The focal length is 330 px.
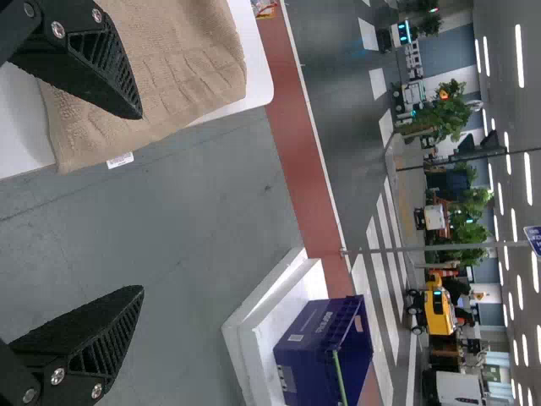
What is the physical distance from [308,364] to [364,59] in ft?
18.240

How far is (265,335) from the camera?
1.538m

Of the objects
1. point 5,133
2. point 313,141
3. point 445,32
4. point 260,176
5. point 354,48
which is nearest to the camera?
point 5,133

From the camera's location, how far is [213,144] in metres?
1.710

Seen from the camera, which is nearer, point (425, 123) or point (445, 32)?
point (425, 123)

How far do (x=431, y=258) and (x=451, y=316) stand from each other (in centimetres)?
329.1

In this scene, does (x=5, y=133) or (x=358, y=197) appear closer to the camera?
(x=5, y=133)

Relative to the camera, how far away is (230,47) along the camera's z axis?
1.260 feet

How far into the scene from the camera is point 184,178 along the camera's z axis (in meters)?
1.493

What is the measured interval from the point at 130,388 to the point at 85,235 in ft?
1.787

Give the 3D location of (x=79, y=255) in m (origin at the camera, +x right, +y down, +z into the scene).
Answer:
(-0.608, 0.169, 1.029)

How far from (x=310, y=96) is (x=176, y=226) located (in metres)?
2.163

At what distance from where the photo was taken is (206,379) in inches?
56.85

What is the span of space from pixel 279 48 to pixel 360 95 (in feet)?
9.331

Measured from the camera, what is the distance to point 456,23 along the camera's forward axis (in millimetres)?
12051

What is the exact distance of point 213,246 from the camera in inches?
63.27

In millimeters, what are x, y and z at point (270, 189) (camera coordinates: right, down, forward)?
(-28, -73, 2180)

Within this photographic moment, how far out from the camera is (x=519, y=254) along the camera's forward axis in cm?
901.2

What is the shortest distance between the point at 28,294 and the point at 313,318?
1.290m

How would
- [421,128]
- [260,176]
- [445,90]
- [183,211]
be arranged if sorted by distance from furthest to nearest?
[445,90], [421,128], [260,176], [183,211]

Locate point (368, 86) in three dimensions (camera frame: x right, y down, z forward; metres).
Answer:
(1.635, -1.999, 5.790)

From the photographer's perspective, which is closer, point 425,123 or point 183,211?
point 183,211

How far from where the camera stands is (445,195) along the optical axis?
12.559 meters
